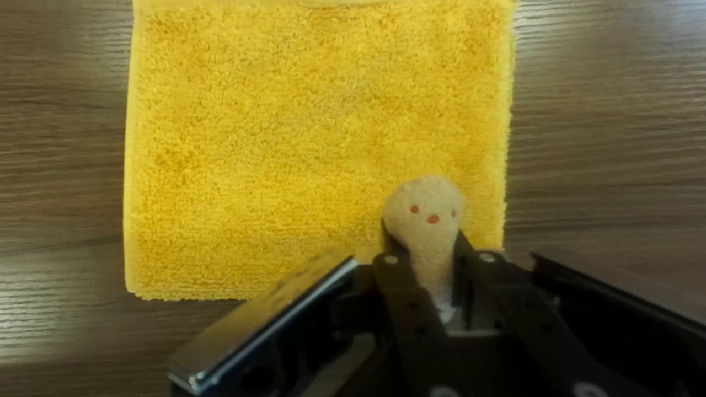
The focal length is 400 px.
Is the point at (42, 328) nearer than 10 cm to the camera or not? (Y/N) N
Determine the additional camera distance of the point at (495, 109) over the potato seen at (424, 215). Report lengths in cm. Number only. 6.7
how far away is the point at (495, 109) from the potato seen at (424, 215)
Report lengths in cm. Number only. 9.8
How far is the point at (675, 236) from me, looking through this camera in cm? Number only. 23.4
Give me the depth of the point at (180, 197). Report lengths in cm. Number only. 20.4
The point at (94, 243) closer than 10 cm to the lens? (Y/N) N
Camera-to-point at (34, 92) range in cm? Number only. 20.6
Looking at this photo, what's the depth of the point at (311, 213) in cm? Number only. 20.8
